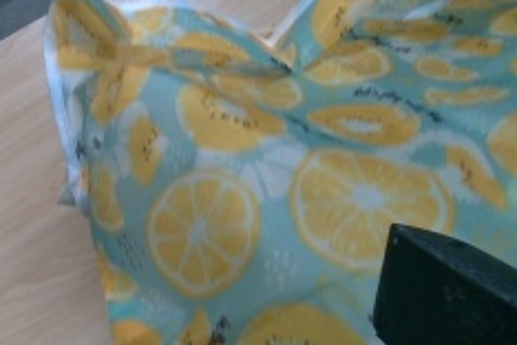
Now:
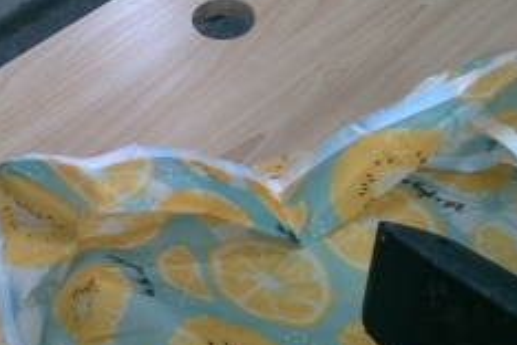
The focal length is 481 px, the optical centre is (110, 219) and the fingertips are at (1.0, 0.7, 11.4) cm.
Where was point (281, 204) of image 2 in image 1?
[275, 50]
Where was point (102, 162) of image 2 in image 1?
[135, 7]
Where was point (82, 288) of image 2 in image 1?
[115, 78]
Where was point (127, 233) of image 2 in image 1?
[151, 59]
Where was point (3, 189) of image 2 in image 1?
[65, 11]
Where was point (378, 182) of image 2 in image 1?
[348, 13]
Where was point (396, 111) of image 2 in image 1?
out of view
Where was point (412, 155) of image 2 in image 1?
out of view
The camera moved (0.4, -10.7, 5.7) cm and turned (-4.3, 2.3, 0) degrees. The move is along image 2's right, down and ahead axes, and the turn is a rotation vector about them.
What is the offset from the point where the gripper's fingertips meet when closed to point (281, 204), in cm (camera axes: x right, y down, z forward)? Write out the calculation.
In image 1: (275, 50)
Lens distortion: small
Corrected for the turn = (275, 50) rotated by (4.3, -2.3, 0) degrees = (258, 11)
Shift in y = 11 - 204 = -193 px
Pixels from centre = 11 - 219 = -208 px
Depth = (focal length * move down - pixels from centre * move ahead) / shift = (481 * (-10.7) - (-208) * 5.7) / (-193) = (-5146.7 - (-1185.6)) / (-193) = -3961.1 / (-193) = 20.5 cm
Right of the camera = (x - centre x) * depth / focal length = (281 - 110) * 20.5 / 481 = 7.3 cm
Down from the camera = (y - centre y) * depth / focal length = (204 - 219) * 20.5 / 481 = -0.6 cm
Offset = (right, down, depth) - fingertips = (7.3, -0.6, 20.5) - (1.0, 0.7, 11.4) = (6.3, -1.3, 9.1) cm
Between the fingers? no
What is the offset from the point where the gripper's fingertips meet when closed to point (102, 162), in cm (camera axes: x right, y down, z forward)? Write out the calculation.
In image 1: (135, 7)
Lens distortion: small
Corrected for the turn = (135, 7) rotated by (4.3, -2.3, 0) degrees = (116, -37)
Shift in y = -37 - 162 = -199 px
Pixels from centre = -37 - 219 = -256 px
Depth = (focal length * move down - pixels from centre * move ahead) / shift = (481 * (-10.7) - (-256) * 5.7) / (-199) = (-5146.7 - (-1459.2)) / (-199) = -3687.5 / (-199) = 18.5 cm
Right of the camera = (x - centre x) * depth / focal length = (102 - 110) * 18.5 / 481 = -0.3 cm
Down from the camera = (y - centre y) * depth / focal length = (162 - 219) * 18.5 / 481 = -2.2 cm
Offset = (right, down, depth) - fingertips = (-0.3, -2.2, 18.5) - (1.0, 0.7, 11.4) = (-1.3, -2.9, 7.1) cm
Between the fingers? no
